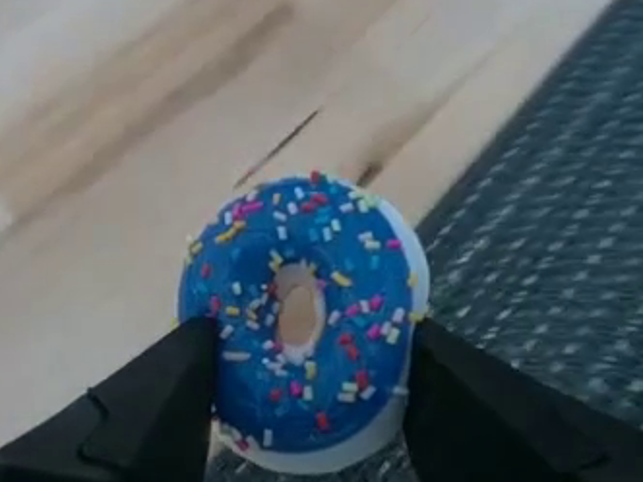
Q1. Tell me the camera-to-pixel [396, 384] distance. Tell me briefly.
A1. Estimated at 9.7 centimeters.

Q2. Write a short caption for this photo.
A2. Gripper holding a blue sprinkled donut

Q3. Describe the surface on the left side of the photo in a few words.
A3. Pale wood with darker grain marks

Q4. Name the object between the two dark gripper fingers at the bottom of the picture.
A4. It is a donut, possibly a toy, with blue icing and colorful sprinkles.

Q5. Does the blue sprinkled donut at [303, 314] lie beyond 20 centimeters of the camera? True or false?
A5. False

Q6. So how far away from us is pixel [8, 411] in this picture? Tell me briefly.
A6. It's about 12.1 centimeters away.

